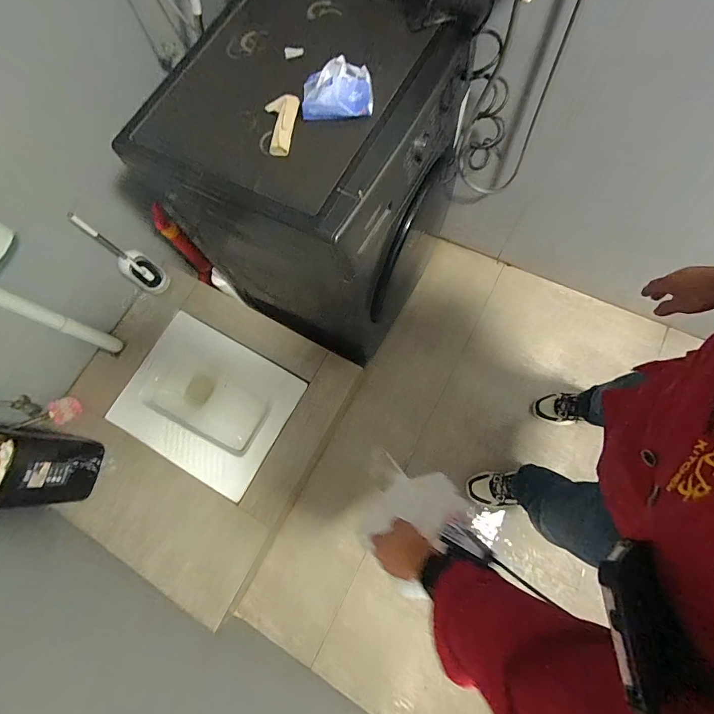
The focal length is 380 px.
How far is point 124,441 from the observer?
1373 mm

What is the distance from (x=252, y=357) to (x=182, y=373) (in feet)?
1.08

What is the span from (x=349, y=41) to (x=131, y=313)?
46.93 inches

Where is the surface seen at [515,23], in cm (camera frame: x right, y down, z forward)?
(29.9, -63.2, 71.4)

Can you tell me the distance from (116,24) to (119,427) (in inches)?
48.25

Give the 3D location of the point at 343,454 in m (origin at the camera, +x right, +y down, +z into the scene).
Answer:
(-0.048, 0.335, 1.320)

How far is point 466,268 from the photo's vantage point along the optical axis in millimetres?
1567

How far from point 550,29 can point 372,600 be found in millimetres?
1515

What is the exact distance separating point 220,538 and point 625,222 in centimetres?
163.9

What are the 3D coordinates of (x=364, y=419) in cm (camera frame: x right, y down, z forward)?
(2.3, 21.7, 133.9)

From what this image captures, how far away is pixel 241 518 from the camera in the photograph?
1.24m

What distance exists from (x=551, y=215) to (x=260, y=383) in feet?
3.82

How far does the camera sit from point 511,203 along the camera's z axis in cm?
131.3

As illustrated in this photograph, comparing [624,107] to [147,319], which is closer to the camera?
[624,107]

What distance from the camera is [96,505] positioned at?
4.113ft

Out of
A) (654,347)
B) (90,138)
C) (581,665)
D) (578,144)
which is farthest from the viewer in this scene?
(654,347)

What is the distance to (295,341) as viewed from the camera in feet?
4.40

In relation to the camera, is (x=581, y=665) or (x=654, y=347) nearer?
(x=581, y=665)

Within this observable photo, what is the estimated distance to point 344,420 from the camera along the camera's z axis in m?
1.33

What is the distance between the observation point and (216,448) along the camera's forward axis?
1256mm

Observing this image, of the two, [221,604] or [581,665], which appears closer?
[581,665]

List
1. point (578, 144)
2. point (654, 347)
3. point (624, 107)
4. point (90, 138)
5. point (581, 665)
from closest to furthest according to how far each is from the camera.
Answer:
point (581, 665) < point (624, 107) < point (578, 144) < point (90, 138) < point (654, 347)

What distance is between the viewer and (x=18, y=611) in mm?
985
